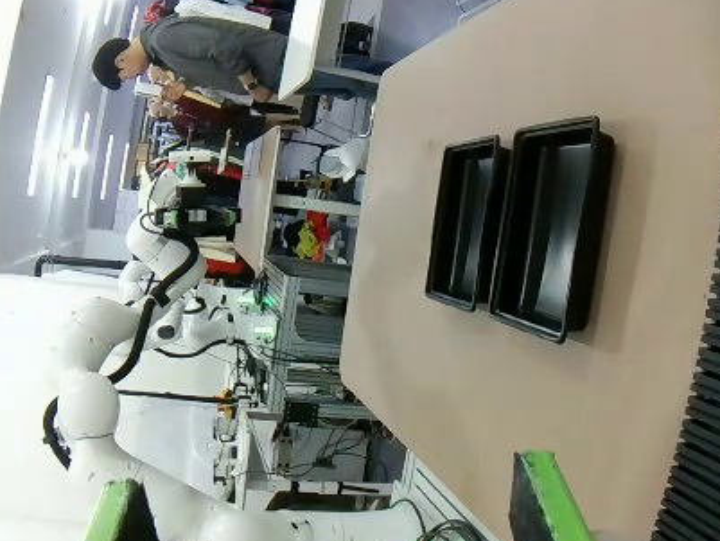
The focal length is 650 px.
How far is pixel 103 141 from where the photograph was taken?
6.506 m

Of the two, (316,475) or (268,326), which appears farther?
(316,475)

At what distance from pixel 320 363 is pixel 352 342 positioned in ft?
5.963

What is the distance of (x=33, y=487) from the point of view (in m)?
3.927

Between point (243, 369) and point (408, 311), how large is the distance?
2309 millimetres

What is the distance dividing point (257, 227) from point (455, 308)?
196.4cm

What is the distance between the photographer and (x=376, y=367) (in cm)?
102.5

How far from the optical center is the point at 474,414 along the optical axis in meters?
0.699

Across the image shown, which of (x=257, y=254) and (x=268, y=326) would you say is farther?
(x=268, y=326)

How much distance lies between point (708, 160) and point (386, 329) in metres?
0.647

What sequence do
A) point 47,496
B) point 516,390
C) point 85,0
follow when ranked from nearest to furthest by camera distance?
point 516,390 → point 47,496 → point 85,0

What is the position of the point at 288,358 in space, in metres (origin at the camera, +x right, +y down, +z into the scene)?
(-0.306, 0.373, 2.737)

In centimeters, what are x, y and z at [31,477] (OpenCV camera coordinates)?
(-226.5, 139.0, 391.9)

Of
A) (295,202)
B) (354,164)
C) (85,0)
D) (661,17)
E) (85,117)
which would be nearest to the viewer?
(661,17)

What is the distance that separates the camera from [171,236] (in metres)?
1.177

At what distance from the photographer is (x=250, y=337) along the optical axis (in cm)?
276.7

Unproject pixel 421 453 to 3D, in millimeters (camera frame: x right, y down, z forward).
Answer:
(80, 238, 823)

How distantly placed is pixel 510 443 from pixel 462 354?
0.153 meters

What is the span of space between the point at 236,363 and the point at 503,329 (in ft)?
8.562

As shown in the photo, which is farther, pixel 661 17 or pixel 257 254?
pixel 257 254

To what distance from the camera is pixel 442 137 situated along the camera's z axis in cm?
87.6

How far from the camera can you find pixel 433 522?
3.493ft

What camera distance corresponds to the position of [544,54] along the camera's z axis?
640mm
